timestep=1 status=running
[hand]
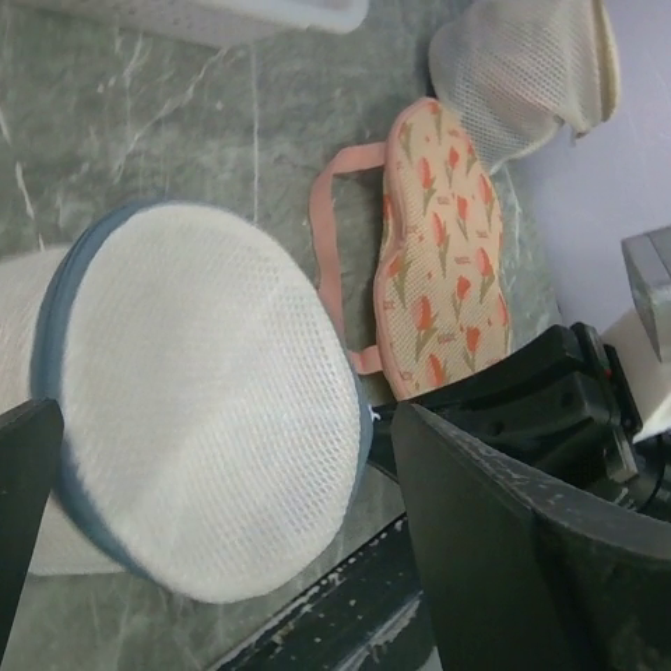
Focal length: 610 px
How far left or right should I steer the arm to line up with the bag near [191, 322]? 16 mm to the left
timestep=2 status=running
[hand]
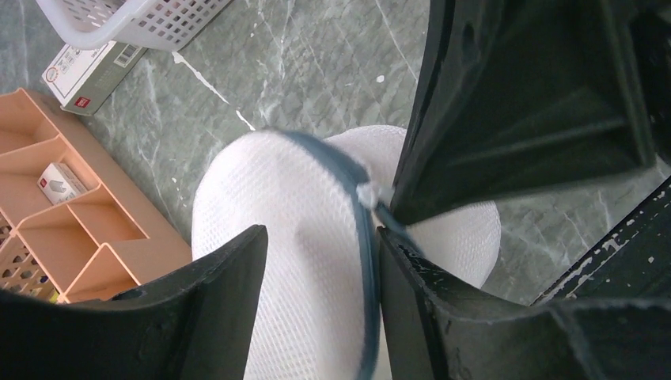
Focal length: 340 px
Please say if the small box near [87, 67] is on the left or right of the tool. Left
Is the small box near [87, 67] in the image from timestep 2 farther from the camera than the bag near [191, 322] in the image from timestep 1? Yep
